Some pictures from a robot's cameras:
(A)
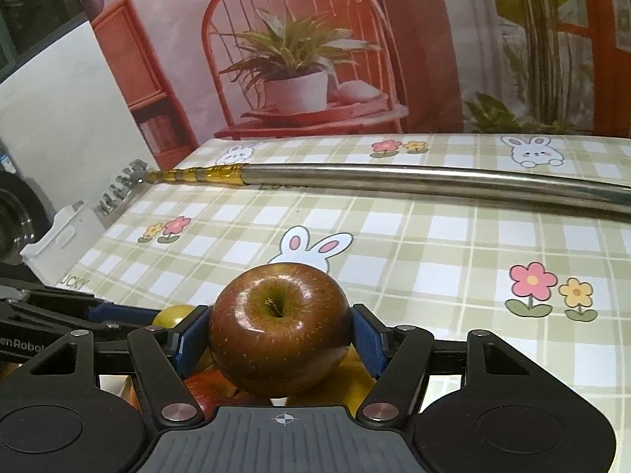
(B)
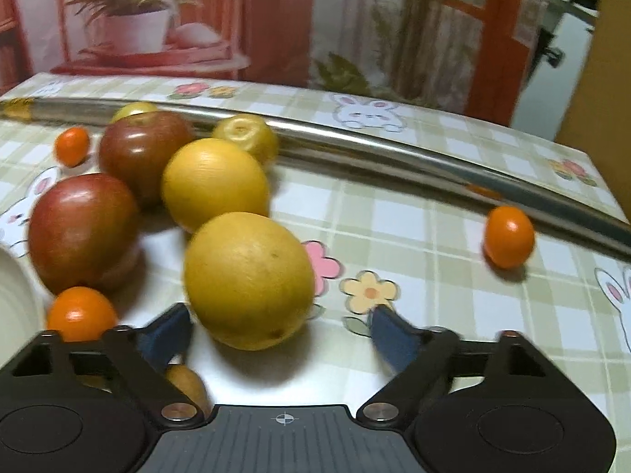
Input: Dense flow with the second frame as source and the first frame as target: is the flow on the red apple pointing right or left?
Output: right
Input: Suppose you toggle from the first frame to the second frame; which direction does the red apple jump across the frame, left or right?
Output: left
